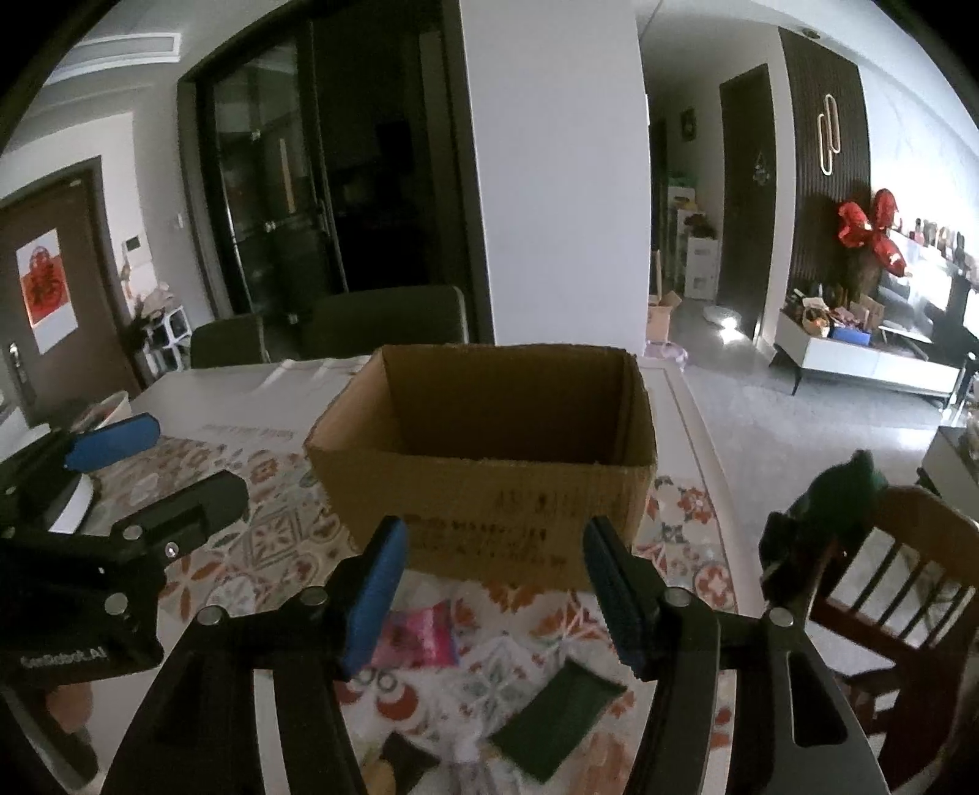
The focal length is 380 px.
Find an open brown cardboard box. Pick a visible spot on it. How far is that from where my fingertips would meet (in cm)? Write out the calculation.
Where the fingertips would meet: at (498, 525), depth ≈ 12.9 cm
Open brown cardboard box: at (490, 490), depth ≈ 21.8 cm
Forward = object depth - fingertip depth = 21.8 - 12.9 = 8.9 cm
Right of the fingertips ≈ -0.4 cm
Down from the fingertips ≈ 0.4 cm
Straight-line distance = √(forward² + right² + down²) = √(8.9² + (-0.4)² + 0.4²) = 8.9 cm
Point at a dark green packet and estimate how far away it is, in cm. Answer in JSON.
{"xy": [554, 713], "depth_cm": 19.6}
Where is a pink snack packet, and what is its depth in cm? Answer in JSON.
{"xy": [416, 639], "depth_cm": 24.1}
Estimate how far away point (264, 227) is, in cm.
140.7
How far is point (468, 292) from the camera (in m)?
1.43
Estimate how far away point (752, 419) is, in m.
1.56
